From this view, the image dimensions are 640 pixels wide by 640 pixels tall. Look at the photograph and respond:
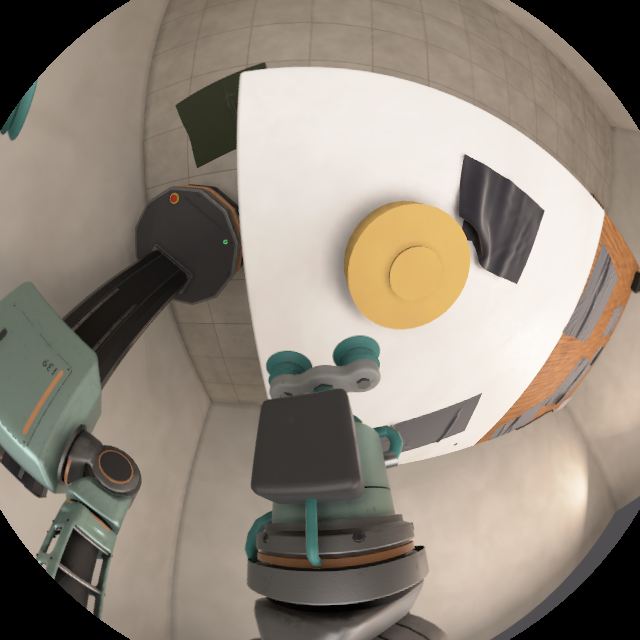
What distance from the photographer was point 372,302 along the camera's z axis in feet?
1.27

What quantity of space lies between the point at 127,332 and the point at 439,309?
82.3 cm

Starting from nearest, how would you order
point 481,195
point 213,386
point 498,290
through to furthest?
point 481,195 → point 498,290 → point 213,386

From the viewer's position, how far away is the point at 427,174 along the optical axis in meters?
0.30

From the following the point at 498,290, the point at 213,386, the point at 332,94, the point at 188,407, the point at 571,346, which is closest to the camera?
the point at 332,94

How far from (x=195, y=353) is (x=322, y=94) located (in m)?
1.68

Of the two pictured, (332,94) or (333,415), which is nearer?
(333,415)

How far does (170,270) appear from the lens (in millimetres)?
787

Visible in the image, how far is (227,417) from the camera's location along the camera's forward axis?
1.70 meters

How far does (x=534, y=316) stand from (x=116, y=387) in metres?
1.70

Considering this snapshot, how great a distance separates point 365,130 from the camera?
26.3 cm

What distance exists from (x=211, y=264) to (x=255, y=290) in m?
0.59

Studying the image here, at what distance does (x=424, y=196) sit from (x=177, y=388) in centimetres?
166.8

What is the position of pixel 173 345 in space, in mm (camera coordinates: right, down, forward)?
(-988, 172, 1283)

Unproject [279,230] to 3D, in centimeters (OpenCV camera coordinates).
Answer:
(-6.9, -15.3, 35.7)

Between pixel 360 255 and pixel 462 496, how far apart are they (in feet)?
6.23

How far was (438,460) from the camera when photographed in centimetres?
136.9

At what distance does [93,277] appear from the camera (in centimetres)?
58.5

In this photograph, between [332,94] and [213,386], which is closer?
[332,94]

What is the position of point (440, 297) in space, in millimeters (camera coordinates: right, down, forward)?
(231, -43, 385)

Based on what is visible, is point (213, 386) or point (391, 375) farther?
point (213, 386)

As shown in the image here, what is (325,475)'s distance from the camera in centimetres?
4.9

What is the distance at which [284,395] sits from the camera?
3.08 inches
